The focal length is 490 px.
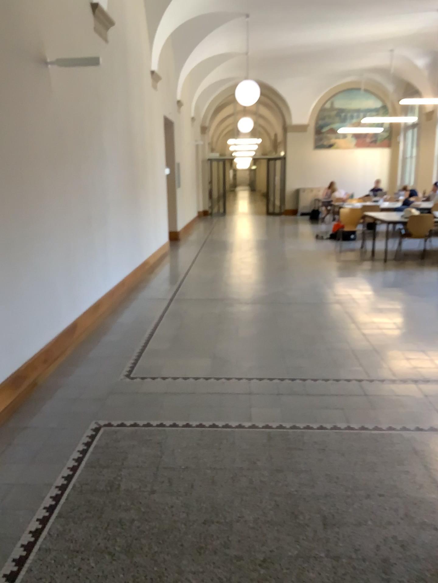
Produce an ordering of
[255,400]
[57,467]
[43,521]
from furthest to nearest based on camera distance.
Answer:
[255,400] > [57,467] > [43,521]

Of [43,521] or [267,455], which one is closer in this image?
[43,521]

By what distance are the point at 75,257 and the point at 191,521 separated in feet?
9.65

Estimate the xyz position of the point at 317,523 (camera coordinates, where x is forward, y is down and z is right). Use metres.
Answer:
(2.15, 1.05, 0.43)

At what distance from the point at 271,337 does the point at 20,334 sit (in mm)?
2211

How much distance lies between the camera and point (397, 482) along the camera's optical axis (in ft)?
7.95

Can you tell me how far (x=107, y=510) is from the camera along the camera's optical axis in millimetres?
2256

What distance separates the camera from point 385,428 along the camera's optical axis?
9.66 ft

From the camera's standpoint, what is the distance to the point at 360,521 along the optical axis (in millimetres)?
2160

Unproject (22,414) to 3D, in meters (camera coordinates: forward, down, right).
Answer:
(3.18, 0.84, -1.27)

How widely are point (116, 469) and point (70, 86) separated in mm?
3444

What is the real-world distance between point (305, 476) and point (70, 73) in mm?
3924

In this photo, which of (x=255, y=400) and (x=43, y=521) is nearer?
(x=43, y=521)

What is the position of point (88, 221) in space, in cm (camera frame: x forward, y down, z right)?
(493, -65, -130)

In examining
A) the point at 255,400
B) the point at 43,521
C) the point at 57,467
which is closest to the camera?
the point at 43,521

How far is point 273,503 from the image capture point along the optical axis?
2285mm

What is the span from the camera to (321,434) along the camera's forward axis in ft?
9.41

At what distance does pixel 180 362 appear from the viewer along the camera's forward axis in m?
4.02

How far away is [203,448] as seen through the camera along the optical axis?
2740mm

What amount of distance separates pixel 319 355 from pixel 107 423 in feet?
6.27

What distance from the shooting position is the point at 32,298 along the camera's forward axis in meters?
3.62

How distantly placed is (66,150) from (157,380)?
2.19m
